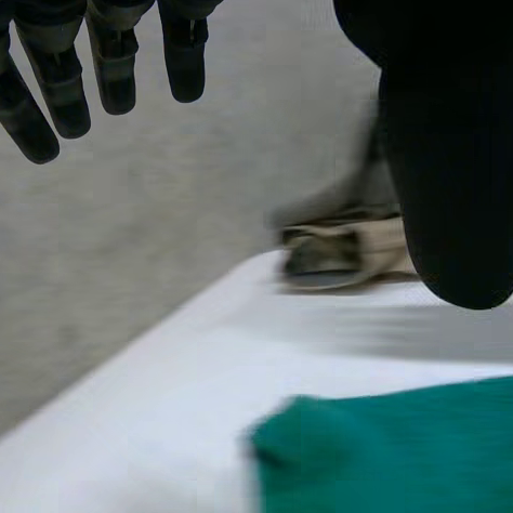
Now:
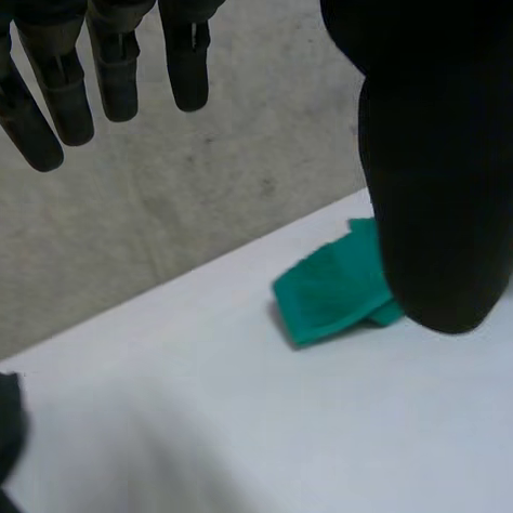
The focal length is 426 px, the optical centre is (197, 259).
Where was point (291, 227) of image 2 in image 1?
[100, 371]
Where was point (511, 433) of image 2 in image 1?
out of view
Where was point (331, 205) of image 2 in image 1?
[144, 335]
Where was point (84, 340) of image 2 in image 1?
out of view
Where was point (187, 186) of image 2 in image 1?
out of view
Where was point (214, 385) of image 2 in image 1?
out of view
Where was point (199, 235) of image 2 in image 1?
out of view
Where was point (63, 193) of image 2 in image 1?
out of view
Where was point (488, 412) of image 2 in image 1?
out of view
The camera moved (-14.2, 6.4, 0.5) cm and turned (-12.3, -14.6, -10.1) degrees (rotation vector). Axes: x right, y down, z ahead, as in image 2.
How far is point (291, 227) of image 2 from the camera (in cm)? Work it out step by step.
Match in image 1: (100, 371)
Lens distortion: small
With the camera's turn undone = (100, 371) rotated by (12.3, 14.6, 10.1) degrees = (202, 267)
Shift in x = 202 - 291 = -89 px
Pixels from centre = 202 - 197 = 5 px
Depth = (focal length * move right - pixels from centre * move ahead) / shift = (426 * (-14.2) - 5 * 0.5) / (-89) = (-6049.2 - 2.5) / (-89) = -6051.7 / (-89) = 68.0 cm
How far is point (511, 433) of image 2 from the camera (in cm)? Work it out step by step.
Match in image 1: out of view, so can't triangulate
Estimated depth ~ 22.0 cm
